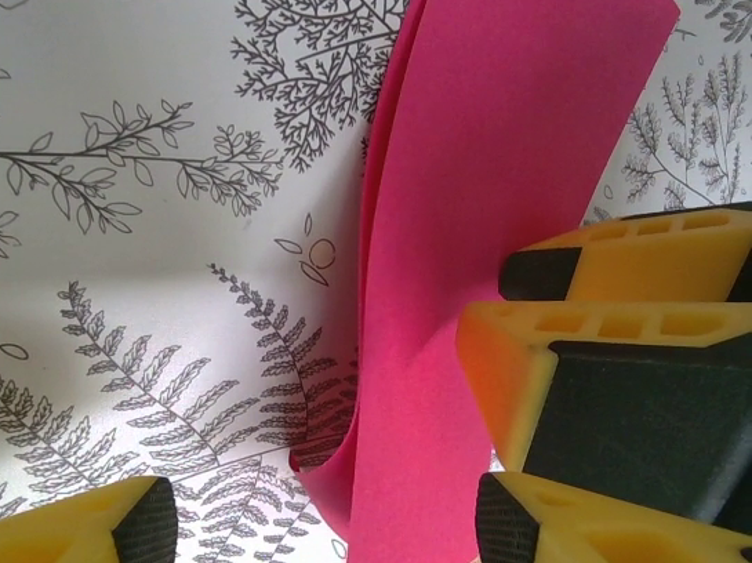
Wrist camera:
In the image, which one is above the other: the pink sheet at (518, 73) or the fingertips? The pink sheet at (518, 73)
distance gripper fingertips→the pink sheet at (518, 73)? Approx. 12 cm
